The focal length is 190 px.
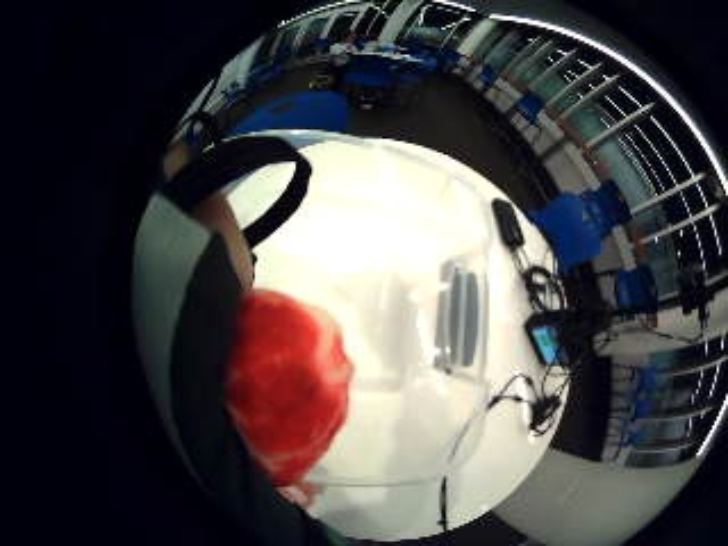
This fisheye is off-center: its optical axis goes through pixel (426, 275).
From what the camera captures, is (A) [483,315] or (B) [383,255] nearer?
(A) [483,315]

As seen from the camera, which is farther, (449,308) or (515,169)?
(515,169)

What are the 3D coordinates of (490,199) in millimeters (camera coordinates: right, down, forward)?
(179, -215, 481)

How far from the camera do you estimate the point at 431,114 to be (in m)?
1.716

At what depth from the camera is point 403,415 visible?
0.765ft

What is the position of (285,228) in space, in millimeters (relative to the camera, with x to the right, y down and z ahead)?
(-231, -76, 241)

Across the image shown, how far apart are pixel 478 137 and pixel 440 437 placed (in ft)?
8.624

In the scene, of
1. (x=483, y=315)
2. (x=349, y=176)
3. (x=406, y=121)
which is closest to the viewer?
(x=483, y=315)

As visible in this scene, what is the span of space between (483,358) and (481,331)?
1.10 inches

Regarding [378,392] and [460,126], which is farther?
[460,126]

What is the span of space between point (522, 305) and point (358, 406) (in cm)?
39.6

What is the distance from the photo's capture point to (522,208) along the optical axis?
5.616 ft

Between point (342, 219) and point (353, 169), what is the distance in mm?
83

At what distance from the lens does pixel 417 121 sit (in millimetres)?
1596

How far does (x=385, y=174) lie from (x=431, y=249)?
0.455ft

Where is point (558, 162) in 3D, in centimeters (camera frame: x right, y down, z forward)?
(172.6, -147.8, 174.3)

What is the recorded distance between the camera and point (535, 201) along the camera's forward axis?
6.107 feet

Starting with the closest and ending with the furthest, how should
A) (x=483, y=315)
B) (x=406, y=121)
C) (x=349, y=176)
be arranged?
(x=483, y=315) < (x=349, y=176) < (x=406, y=121)

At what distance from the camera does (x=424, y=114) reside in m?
1.677

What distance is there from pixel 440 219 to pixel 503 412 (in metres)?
0.411

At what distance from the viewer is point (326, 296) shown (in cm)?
24.6

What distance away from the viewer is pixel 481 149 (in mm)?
1783

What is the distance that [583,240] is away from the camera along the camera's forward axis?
703 mm
